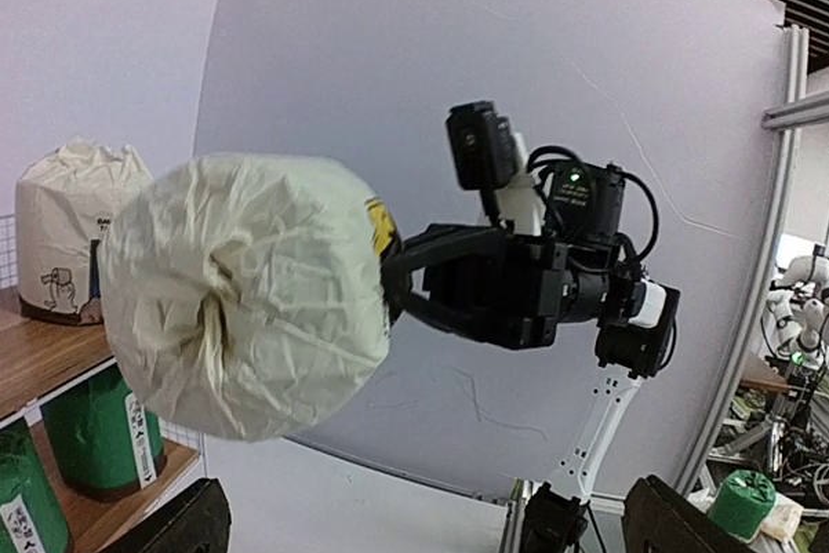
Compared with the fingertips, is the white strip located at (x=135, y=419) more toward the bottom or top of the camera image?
top

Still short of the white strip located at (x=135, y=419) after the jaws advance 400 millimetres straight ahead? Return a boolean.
false

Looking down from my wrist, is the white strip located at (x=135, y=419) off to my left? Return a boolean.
true

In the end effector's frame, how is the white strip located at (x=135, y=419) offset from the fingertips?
left 245 millimetres, down 165 millimetres, forward 181 millimetres

